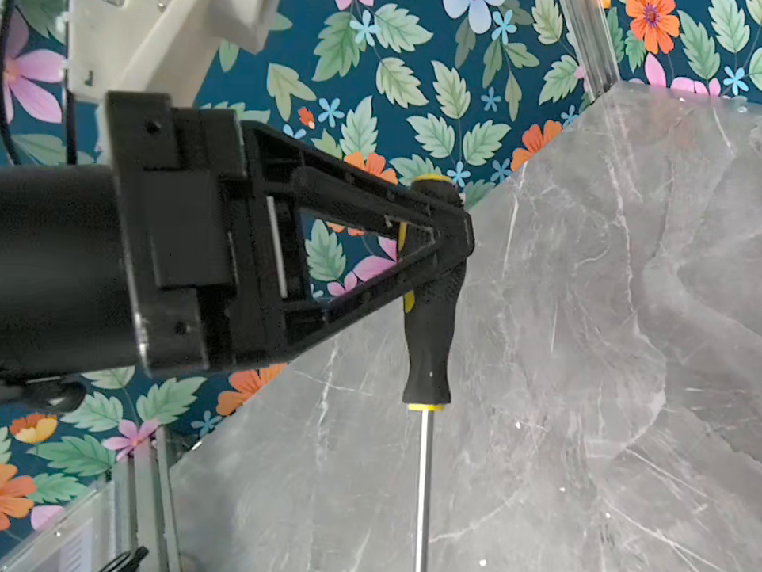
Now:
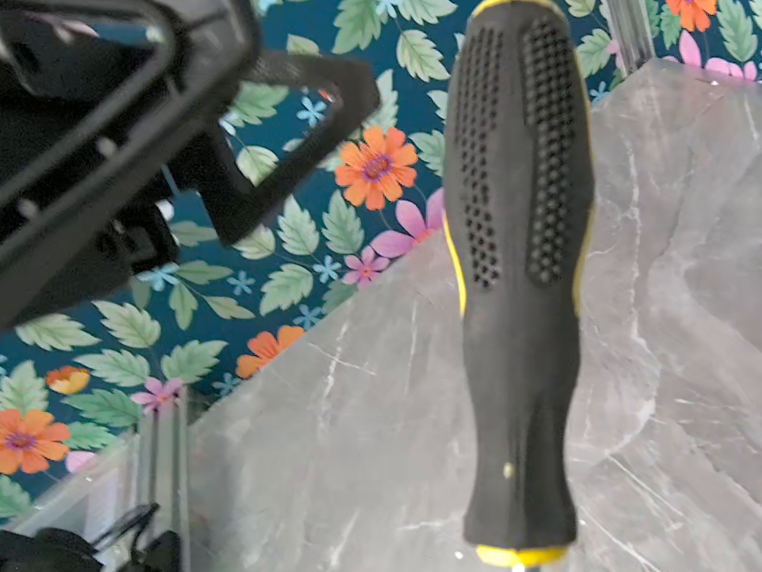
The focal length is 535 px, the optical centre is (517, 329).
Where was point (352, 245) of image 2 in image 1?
[335, 271]
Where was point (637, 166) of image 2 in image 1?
[617, 178]
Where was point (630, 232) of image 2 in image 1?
[619, 238]
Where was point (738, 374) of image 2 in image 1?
[742, 359]
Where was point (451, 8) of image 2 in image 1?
[428, 36]
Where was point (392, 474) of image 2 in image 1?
[402, 490]
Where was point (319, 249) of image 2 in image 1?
hidden
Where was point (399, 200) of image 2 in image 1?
hidden
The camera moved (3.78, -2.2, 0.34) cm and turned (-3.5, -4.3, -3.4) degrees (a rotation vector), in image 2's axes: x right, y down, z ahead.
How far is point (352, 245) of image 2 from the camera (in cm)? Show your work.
Same point in image 1: (335, 271)
Lens distortion: small
Without the rotation = (335, 271) rotated by (3.5, 4.3, 3.4) degrees = (382, 230)
Shift in x = 382 - 352 = 30 px
Pixels from centre = 382 - 517 = -135 px
Depth = (focal length · move right - pixels from centre · move ahead) / shift = (535 · 3.78 - (-135) · 0.34) / 30 = (2022.3 - (-45.9)) / 30 = 2068.2 / 30 = 68.9 cm
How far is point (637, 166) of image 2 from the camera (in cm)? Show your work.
Same point in image 1: (617, 178)
Lens distortion: small, but non-square pixels can throw off triangulation
Depth by eye ≈ 56.8 cm
